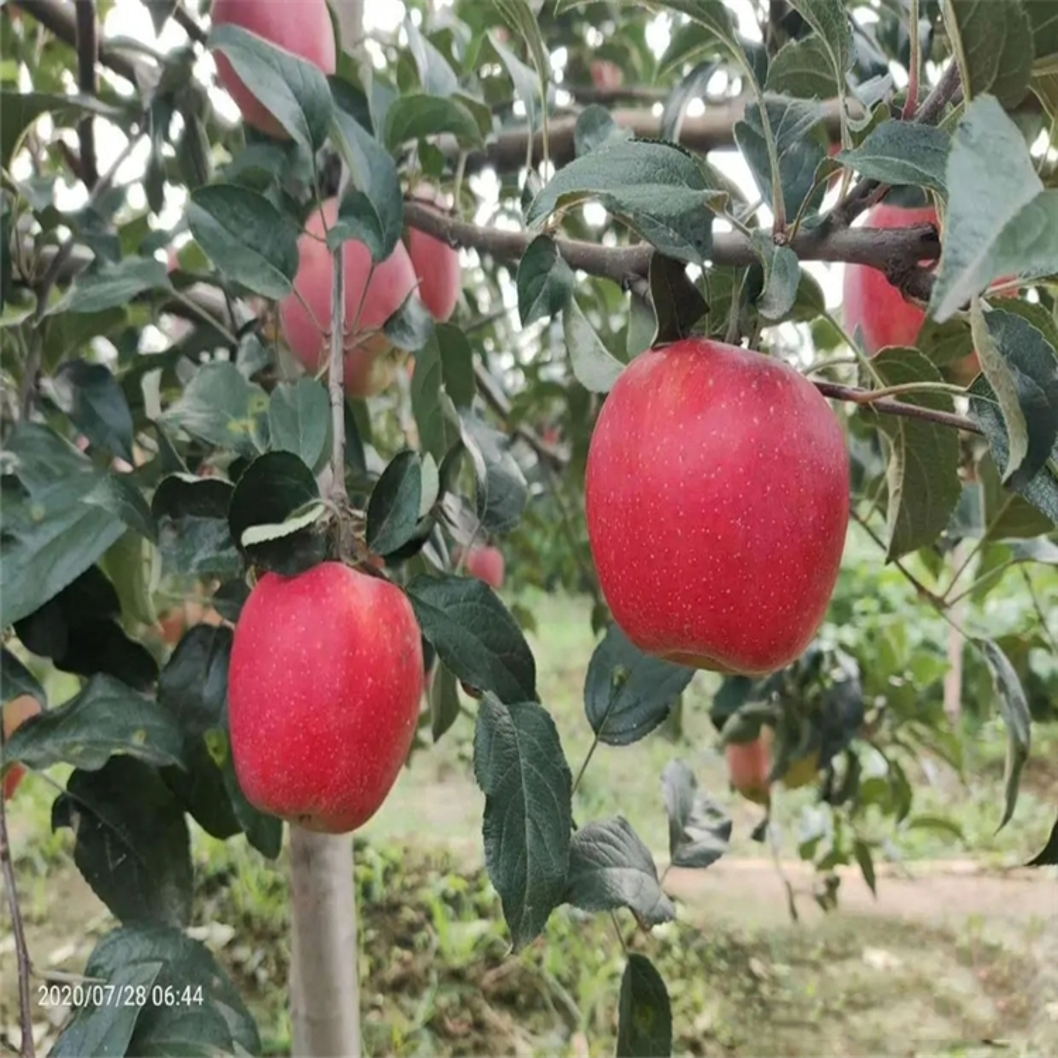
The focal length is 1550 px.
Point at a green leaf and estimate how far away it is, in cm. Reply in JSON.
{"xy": [522, 810], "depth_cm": 45.3}
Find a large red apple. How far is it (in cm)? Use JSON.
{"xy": [715, 505], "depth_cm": 43.1}
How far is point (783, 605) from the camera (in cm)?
43.9
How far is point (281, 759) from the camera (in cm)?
48.9
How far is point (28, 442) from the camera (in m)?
0.58
